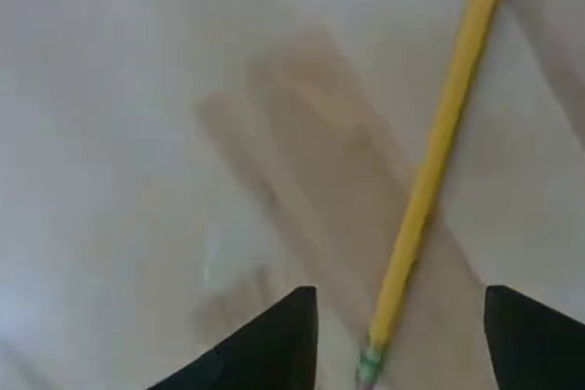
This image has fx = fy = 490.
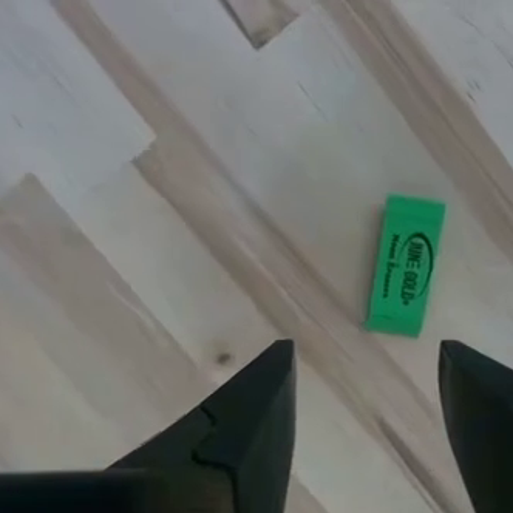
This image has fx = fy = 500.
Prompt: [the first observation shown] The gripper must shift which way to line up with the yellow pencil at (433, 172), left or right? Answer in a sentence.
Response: It's right for the yellow pencil at (433, 172).

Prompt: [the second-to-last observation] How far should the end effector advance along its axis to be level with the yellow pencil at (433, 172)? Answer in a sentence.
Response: It's 3.9 centimeters.

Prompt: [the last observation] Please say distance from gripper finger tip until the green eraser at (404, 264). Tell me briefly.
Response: 6.6 centimeters from the fingertips.

